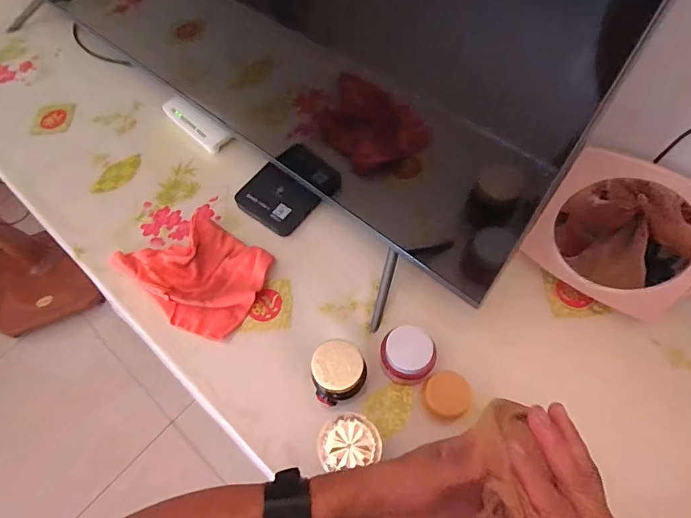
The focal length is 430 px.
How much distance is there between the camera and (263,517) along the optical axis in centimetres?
32.3

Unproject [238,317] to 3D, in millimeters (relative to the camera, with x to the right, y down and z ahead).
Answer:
(-147, 80, 584)

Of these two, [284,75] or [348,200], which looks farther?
[284,75]

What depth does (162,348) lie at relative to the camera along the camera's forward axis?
1.858ft

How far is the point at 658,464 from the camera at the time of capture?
64.8 centimetres

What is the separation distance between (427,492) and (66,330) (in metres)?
1.59

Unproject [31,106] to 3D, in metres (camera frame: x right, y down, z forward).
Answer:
(-0.650, -0.316, 0.872)

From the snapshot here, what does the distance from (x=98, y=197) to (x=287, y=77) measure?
40.5cm

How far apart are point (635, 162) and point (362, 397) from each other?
404 mm

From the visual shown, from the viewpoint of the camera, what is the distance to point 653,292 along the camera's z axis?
516 millimetres

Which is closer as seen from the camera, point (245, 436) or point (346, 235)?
point (245, 436)

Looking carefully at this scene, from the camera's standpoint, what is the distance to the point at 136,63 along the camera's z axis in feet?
2.67

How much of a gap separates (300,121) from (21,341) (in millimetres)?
1309

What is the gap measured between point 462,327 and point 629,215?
16.46 inches

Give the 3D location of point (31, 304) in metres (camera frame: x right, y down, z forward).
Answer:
(-1.040, 0.151, 1.393)

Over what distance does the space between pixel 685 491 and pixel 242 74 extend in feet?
3.26

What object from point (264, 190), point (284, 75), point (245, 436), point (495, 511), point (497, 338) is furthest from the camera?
point (284, 75)

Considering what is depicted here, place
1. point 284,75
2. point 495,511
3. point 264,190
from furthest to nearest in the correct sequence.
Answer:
point 284,75 → point 264,190 → point 495,511

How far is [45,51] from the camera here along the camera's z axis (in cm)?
89.6

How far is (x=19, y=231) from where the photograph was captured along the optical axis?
155.6 cm

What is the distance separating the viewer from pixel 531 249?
560 millimetres

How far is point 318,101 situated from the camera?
780 millimetres

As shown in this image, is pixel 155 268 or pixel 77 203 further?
pixel 77 203
